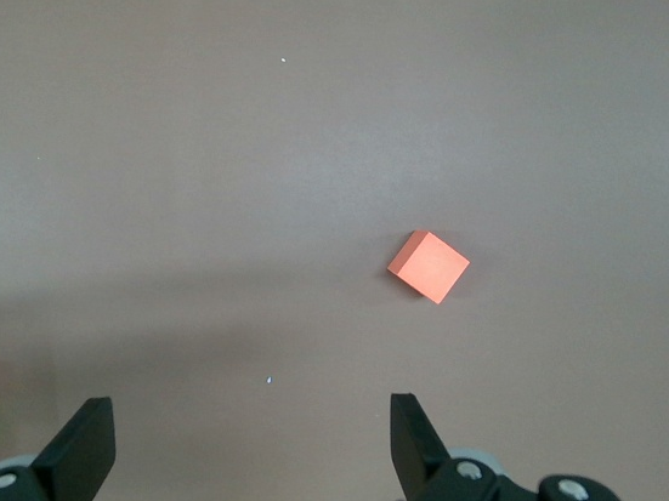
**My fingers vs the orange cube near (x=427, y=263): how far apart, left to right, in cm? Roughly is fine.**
Should be 18 cm to the right.

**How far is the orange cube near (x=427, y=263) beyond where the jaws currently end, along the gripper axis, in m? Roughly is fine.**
0.37 m forward.

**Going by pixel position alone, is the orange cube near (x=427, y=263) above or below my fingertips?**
In the photo, the orange cube near (x=427, y=263) is above the fingertips.

